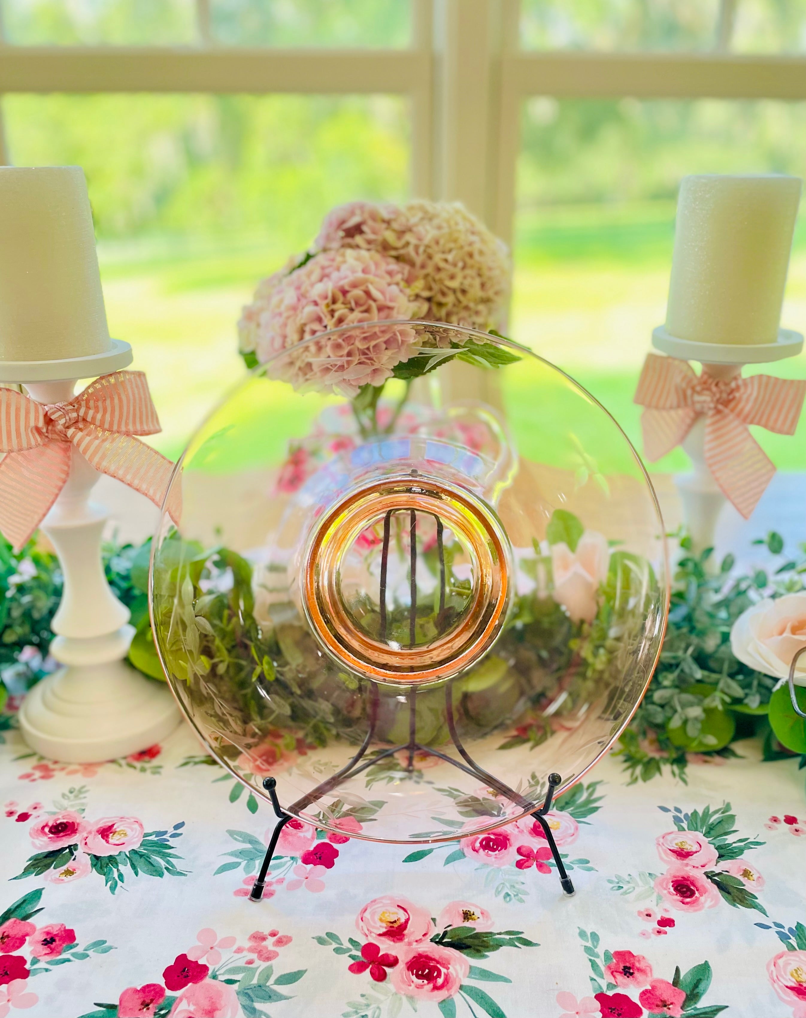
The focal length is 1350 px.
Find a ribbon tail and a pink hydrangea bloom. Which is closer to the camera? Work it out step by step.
Ribbon tail: at (736, 461), depth ≈ 95.8 cm
Pink hydrangea bloom: at (338, 308), depth ≈ 85.2 cm
Compare the depths: 85.2 < 95.8
Answer: pink hydrangea bloom
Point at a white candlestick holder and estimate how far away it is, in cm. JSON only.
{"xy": [89, 631], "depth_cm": 94.2}
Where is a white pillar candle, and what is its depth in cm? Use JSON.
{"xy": [731, 258], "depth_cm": 90.5}
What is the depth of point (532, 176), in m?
1.170
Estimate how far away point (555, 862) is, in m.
0.827
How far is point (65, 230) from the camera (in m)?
0.845
